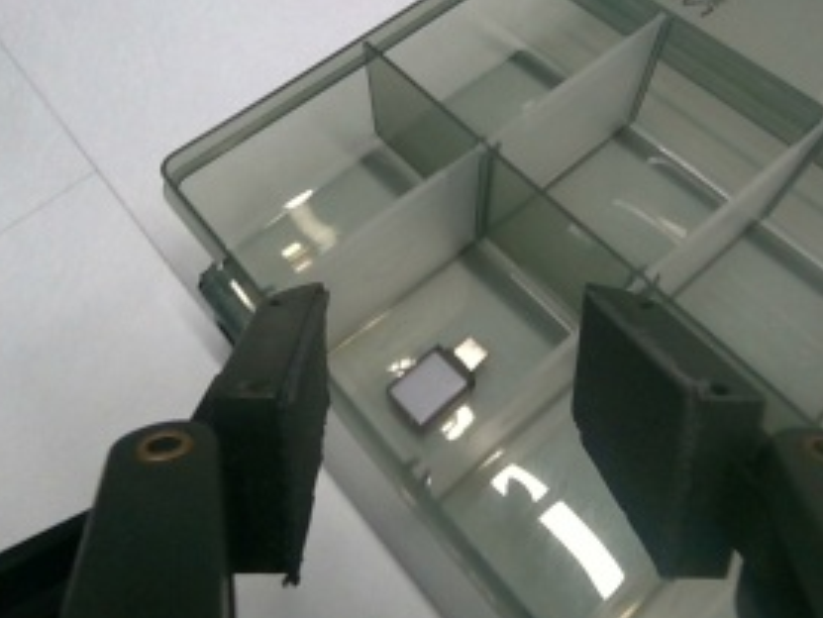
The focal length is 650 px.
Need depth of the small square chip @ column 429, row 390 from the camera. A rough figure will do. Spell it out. Sixteen centimetres
